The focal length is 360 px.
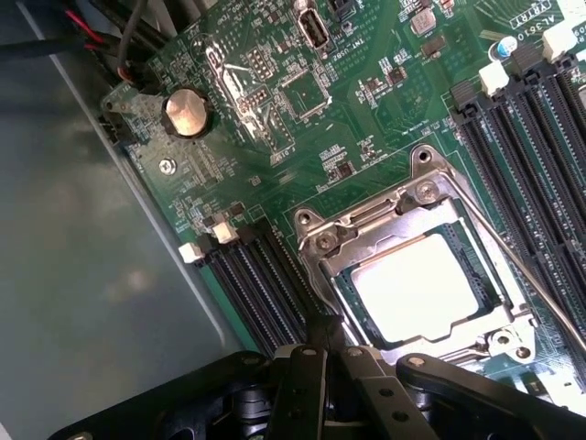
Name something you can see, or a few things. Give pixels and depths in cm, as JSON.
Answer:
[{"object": "motherboard", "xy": [366, 101], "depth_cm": 14.3}, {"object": "cpu cover", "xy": [404, 215], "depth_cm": 14.3}, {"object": "thin locking lever", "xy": [544, 292], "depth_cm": 14.1}]

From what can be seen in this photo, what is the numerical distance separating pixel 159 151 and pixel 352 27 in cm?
10.1

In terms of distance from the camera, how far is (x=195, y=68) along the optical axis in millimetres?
156

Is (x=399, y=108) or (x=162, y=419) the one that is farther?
(x=399, y=108)

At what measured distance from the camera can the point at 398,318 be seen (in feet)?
0.506

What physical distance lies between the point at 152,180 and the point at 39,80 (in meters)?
0.060

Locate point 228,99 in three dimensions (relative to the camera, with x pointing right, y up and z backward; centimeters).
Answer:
(-2.8, 5.4, -15.6)

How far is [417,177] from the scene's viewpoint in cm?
14.3

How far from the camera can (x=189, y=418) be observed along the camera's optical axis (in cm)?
8.6

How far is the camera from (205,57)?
15.4 cm

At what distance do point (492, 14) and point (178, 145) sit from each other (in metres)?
0.136

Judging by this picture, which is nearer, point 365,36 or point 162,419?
point 162,419

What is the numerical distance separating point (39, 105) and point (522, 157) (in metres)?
0.189

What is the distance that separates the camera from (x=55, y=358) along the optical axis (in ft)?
0.355

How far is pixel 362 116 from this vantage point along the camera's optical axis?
5.70 inches

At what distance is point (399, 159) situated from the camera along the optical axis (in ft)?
0.477

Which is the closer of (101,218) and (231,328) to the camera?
(101,218)

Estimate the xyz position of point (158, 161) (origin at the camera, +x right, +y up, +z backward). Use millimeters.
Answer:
(-64, 30, -172)
